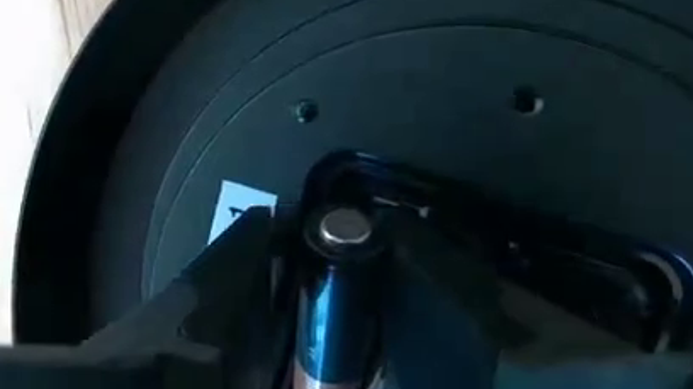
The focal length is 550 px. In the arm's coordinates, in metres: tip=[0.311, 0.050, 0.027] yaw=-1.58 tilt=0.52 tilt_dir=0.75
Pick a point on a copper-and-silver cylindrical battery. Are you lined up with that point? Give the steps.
Copper-and-silver cylindrical battery: pixel (328, 318)
Going straight down, the gripper lands at: (319, 229)
Error right in the picture: about 0.006 m
Error up in the picture: about -0.012 m
Picture right, in the arm's axes = (cos(yaw), sin(yaw)) = (cos(-1.58), sin(-1.58)) = (-0.009, -1.000)
Picture up, in the arm's axes = (-sin(yaw), cos(yaw)) = (1.000, -0.009)
Move = error right * picture right + error up * picture up = 0.006 * (-0.009, -1.000) + (-0.012) * (1.000, -0.009) = (-0.012, -0.006) m
New position = tip + move = (0.311, 0.050) + (-0.012, -0.006) = (0.299, 0.044) m
Length of the move = sqrt((-0.012)^2 + (-0.006)^2) = 0.013 m
Lined up (within 0.02 m)? 0.013 < 0.02, so yes
